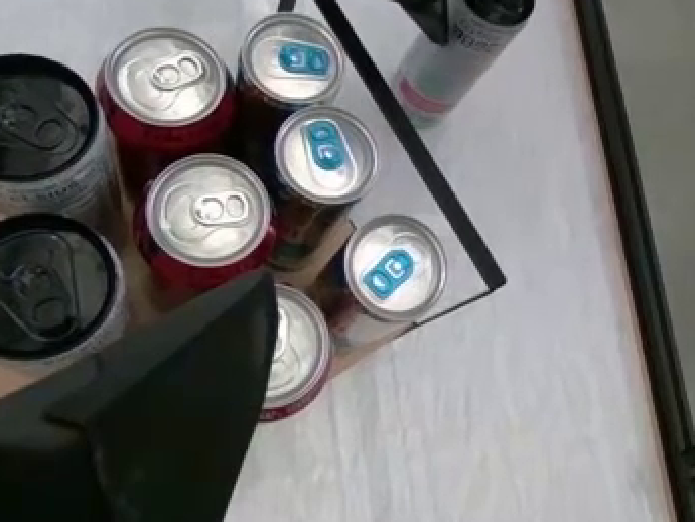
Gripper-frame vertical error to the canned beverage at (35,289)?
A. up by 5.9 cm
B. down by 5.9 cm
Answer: B
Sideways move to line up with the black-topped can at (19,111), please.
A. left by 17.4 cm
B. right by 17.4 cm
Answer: A
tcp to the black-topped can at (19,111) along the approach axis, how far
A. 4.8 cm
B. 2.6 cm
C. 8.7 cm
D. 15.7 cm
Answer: D
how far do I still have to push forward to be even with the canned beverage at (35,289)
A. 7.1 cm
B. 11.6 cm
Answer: B
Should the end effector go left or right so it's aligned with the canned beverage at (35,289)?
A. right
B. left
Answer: B
